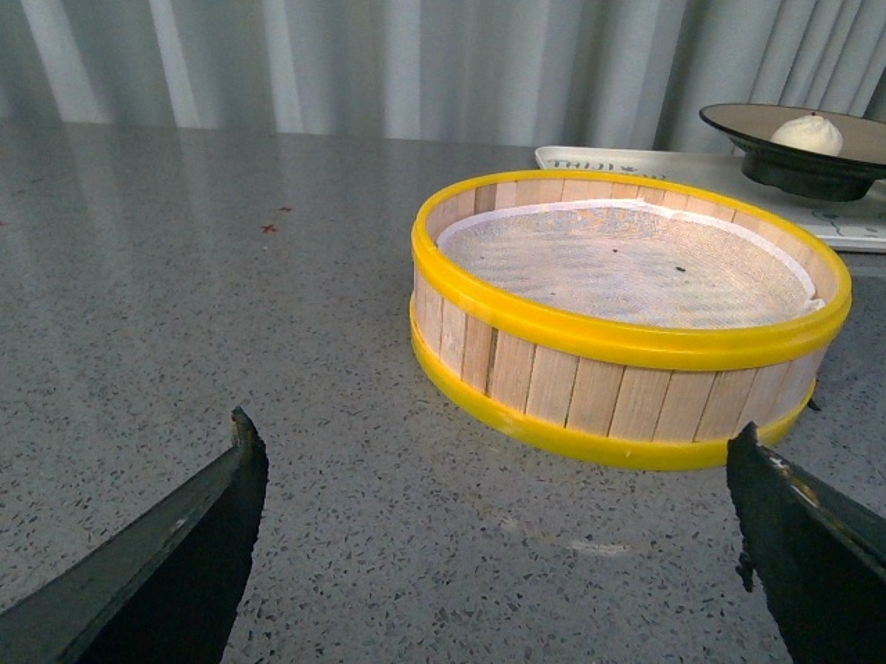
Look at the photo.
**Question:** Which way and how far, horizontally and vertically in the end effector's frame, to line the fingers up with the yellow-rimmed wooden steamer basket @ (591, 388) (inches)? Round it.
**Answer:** Right by 2 inches, down by 2 inches.

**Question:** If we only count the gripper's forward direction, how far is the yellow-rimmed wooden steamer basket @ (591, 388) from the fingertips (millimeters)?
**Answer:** About 100 millimeters.

